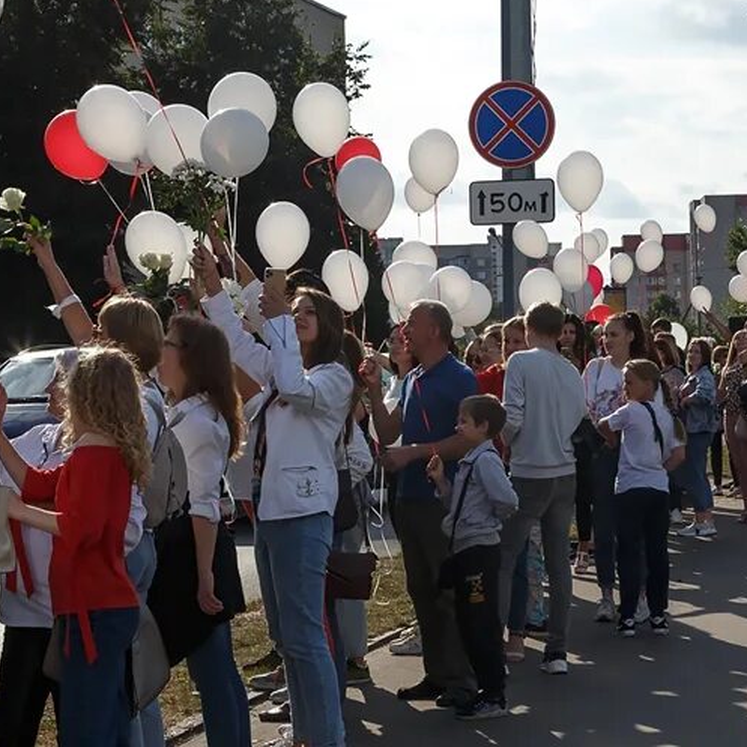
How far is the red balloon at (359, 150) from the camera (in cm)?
1181.2
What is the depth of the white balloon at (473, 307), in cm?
1346.9
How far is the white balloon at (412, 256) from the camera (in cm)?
1318.0
